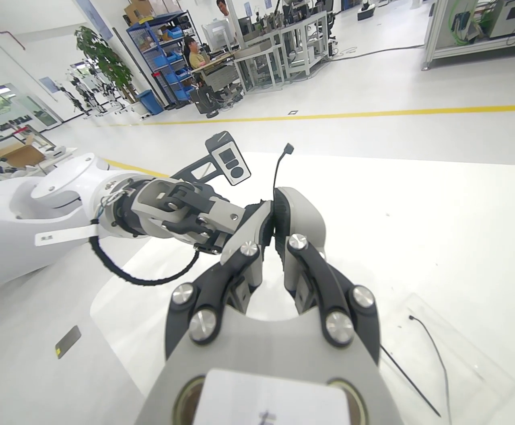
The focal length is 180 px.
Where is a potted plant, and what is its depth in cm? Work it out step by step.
Position in the image: (93, 46)
Endpoints: (101, 70), (117, 55)
Size in pixels = √((117 - 101)² + (70 - 55)²) = 22 px
True size ≈ 50.3 cm
Distance = focal length · true size / size in pixels = 180 · 50.3 / 22 = 411.5 cm
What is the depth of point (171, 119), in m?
4.08
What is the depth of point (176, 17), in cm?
382.8
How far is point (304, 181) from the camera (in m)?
0.48
